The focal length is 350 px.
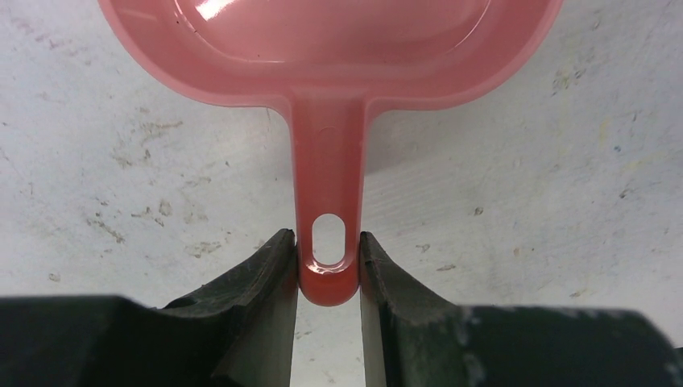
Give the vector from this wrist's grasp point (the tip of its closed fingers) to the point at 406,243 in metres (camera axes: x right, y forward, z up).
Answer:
(0.044, 0.054, -0.010)

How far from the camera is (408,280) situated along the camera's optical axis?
9.0 cm

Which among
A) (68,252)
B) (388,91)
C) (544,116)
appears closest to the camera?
(388,91)

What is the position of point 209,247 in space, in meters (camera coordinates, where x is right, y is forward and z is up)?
(-0.076, 0.204, -0.029)

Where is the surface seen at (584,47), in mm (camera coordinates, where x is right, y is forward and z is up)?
(102, 143, 63)

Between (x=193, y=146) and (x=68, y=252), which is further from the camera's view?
(x=68, y=252)

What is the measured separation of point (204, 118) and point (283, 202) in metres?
0.057

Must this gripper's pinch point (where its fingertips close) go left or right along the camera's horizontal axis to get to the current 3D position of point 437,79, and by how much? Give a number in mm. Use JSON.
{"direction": "right", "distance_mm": 38}

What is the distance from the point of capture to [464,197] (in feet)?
0.609

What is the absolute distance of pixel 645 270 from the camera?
0.721ft

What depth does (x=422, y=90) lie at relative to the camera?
114 millimetres

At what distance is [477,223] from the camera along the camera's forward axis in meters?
0.196

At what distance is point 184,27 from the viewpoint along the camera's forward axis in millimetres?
123

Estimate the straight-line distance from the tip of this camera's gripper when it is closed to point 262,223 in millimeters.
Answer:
58

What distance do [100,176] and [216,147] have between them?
0.064m

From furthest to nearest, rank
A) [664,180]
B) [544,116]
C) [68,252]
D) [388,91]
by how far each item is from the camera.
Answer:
1. [68,252]
2. [664,180]
3. [544,116]
4. [388,91]

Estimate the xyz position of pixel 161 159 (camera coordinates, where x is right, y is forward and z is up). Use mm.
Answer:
(-87, 170, 19)

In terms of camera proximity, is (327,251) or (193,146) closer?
(193,146)

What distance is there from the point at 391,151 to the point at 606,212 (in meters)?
0.129

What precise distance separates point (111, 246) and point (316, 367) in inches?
6.86

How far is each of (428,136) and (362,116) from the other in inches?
2.52

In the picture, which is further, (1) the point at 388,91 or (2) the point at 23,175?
(2) the point at 23,175

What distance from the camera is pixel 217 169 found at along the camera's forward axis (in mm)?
174

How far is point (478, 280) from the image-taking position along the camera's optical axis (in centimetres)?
22.3

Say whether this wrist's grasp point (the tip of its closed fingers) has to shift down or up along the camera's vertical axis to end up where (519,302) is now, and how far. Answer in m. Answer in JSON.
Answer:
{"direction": "down", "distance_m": 0.054}

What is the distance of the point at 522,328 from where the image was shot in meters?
0.031
